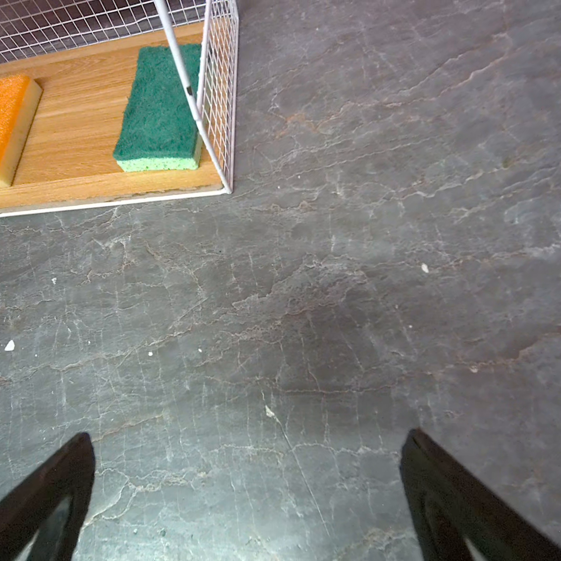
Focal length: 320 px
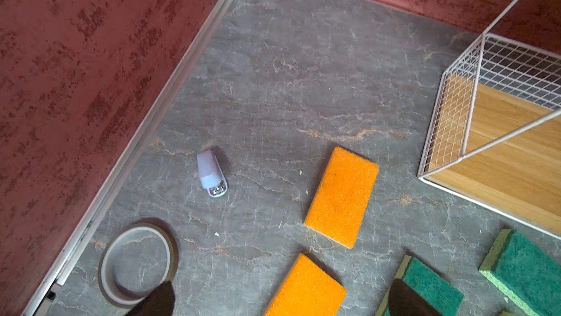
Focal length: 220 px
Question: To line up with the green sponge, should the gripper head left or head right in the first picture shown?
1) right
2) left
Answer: 2) left

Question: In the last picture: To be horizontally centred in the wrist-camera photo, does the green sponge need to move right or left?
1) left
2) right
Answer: 1) left

